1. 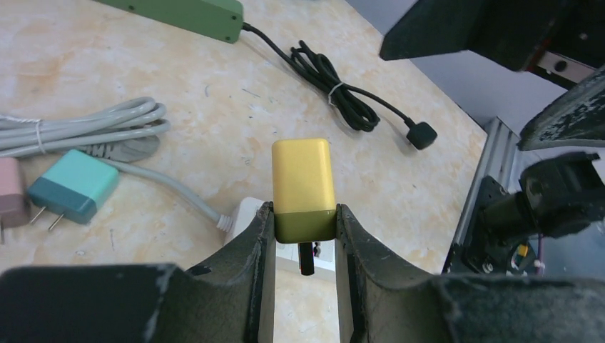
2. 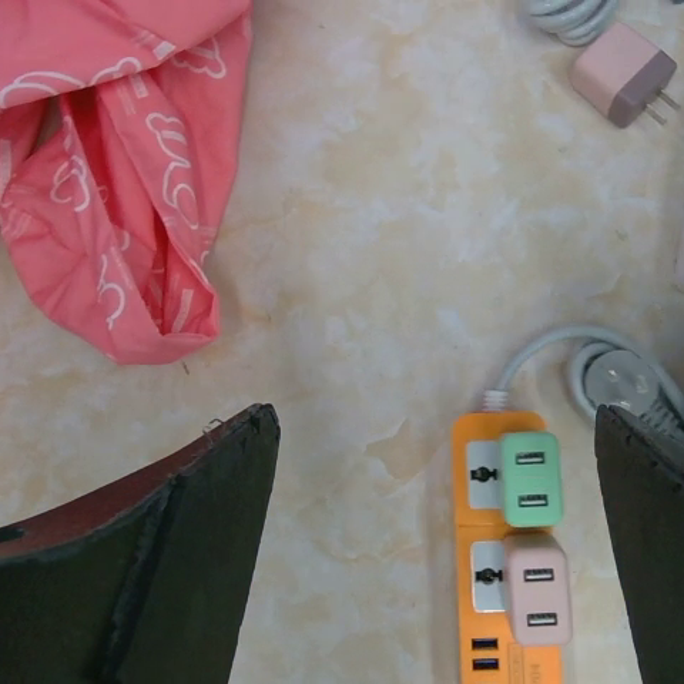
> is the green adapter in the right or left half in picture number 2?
Right.
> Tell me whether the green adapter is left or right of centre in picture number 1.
Left.
